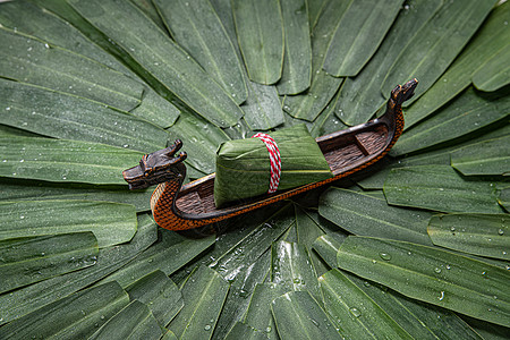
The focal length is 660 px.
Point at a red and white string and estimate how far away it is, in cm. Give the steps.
Location: (272, 160)
Edge pixels: (266, 134), (277, 189)
Apparent span = √((277 - 266)² + (189 - 134)²) = 56 px
Real span ≈ 4.7 cm
Depth = focal length × real span / apparent span = 660 × 4.7 / 56 = 55.4 cm
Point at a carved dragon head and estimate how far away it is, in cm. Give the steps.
Location: (156, 168)
Edge pixels: (127, 181), (185, 154)
Apparent span = √((185 - 127)² + (181 - 154)²) = 64 px
Real span ≈ 4.9 cm
Depth = focal length × real span / apparent span = 660 × 4.9 / 64 = 50.5 cm
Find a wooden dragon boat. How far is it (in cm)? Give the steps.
Location: (202, 190)
Edge pixels: (152, 202), (401, 129)
Apparent span = √((401 - 152)² + (202 - 129)²) = 259 px
Real span ≈ 22.4 cm
Depth = focal length × real span / apparent span = 660 × 22.4 / 259 = 57.1 cm
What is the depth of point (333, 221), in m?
0.575
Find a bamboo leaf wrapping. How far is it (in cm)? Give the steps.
Location: (256, 164)
Edge pixels: (215, 177), (321, 152)
Apparent span = √((321 - 215)² + (177 - 152)²) = 109 px
Real span ≈ 9.0 cm
Depth = focal length × real span / apparent span = 660 × 9.0 / 109 = 54.5 cm
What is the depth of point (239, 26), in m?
0.695
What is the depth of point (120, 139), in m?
0.612
